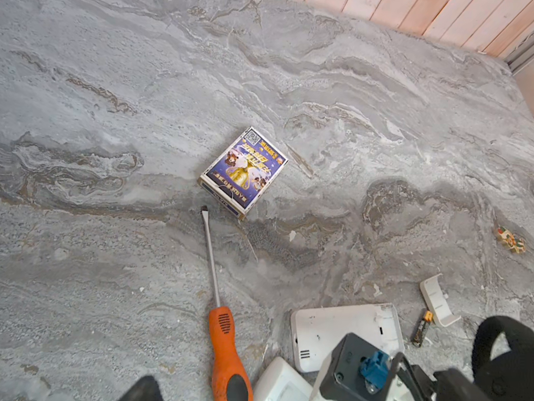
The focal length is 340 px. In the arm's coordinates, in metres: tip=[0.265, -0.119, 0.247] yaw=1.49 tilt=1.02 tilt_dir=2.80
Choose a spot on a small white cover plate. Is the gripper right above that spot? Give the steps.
Small white cover plate: pixel (440, 301)
Spot straight below the gripper: (185, 398)
Error right in the image ≈ 0.298 m
Error up in the image ≈ 0.098 m
Image right, in the arm's axes = (cos(yaw), sin(yaw)) = (cos(1.49), sin(1.49)) = (0.081, 0.997)
Image up, in the arm's axes = (-sin(yaw), cos(yaw)) = (-0.997, 0.081)
Move = error right × image right + error up × image up = 0.298 × (0.081, 0.997) + 0.098 × (-0.997, 0.081) = (-0.074, 0.305) m
Goal = tip + move = (0.265, -0.119) + (-0.074, 0.305) = (0.191, 0.186) m
Length of the move = √((-0.074)² + 0.305²) = 0.314 m
Lined up (within 0.02 m)? 0.314 ≥ 0.02, so no
